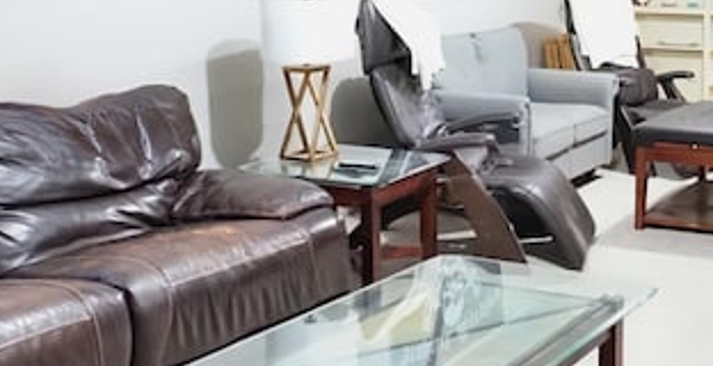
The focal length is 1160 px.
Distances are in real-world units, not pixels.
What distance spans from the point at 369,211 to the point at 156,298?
3.86ft

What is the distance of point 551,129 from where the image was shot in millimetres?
5895

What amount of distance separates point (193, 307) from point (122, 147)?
0.83m

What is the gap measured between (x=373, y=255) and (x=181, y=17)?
4.28ft

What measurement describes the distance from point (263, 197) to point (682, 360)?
4.74 feet

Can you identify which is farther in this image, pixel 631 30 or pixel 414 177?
pixel 631 30

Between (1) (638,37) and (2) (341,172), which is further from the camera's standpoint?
(1) (638,37)

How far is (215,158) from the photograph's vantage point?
4981 mm

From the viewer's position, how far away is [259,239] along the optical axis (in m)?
3.55

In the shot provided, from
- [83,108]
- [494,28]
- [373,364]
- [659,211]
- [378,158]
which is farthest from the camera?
[494,28]

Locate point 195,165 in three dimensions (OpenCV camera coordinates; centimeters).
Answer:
(-56, -6, 413)

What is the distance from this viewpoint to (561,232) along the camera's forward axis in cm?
470

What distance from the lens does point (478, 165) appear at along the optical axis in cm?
495

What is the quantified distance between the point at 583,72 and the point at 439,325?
14.8ft

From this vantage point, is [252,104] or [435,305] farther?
[252,104]

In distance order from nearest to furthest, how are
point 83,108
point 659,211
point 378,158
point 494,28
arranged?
point 83,108, point 378,158, point 659,211, point 494,28

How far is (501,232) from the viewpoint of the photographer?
4550 millimetres

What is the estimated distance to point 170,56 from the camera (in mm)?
4683

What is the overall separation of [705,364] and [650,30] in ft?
18.7

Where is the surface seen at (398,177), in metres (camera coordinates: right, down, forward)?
(0.16, -0.02, 4.27)

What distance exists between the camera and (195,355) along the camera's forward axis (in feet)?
10.9

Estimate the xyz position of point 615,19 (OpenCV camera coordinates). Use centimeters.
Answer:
(170, -108, 745)

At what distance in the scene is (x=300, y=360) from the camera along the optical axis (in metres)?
2.68
